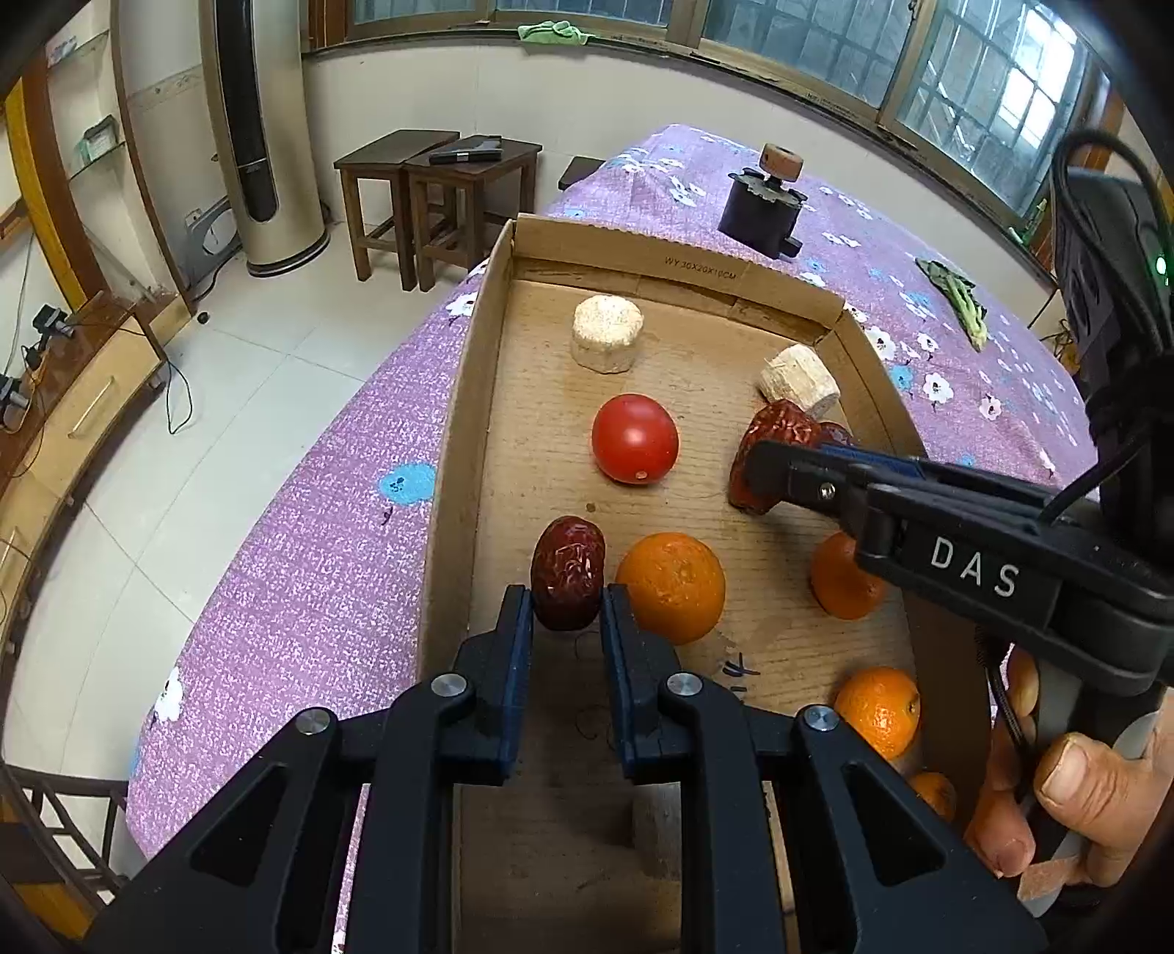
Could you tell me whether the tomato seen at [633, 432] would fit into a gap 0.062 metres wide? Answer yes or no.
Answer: yes
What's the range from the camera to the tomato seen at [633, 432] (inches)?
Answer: 5.7 inches
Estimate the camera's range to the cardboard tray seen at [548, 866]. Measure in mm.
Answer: 95 millimetres
